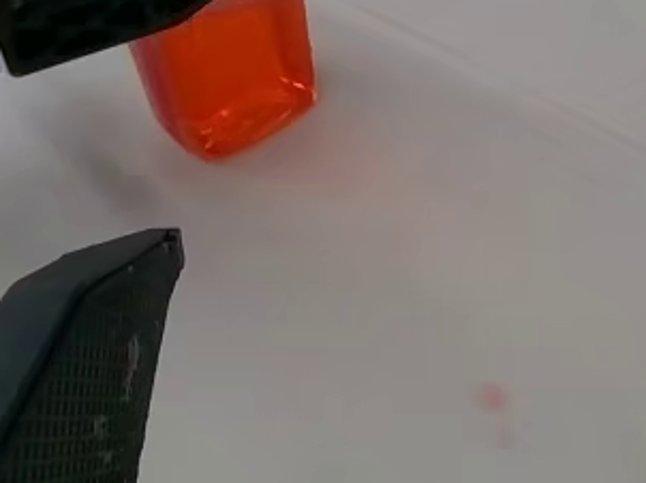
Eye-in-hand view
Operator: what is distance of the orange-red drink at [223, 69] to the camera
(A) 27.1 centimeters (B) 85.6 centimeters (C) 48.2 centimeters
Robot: A
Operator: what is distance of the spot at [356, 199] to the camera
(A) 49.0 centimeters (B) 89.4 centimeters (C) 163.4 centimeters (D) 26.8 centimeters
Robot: D
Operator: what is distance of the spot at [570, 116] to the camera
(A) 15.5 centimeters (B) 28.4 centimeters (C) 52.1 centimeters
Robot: B
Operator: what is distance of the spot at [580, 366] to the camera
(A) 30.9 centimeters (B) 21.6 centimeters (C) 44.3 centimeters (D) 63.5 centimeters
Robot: B
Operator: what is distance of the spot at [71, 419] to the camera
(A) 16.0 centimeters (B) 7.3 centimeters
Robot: B
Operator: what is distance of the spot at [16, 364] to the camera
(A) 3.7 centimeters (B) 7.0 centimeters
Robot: B
